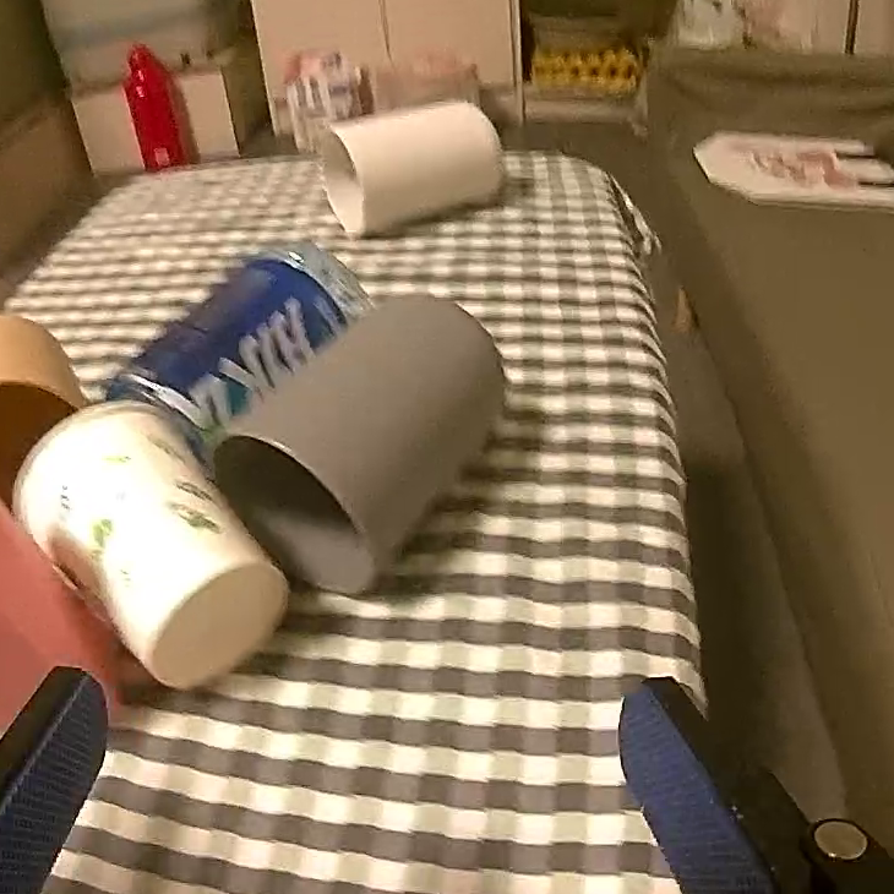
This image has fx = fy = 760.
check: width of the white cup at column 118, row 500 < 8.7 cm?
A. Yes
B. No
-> A
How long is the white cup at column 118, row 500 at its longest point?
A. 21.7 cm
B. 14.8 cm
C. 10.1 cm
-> C
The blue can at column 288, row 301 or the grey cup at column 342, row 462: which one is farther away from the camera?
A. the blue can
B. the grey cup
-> A
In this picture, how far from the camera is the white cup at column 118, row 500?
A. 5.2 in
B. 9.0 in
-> B
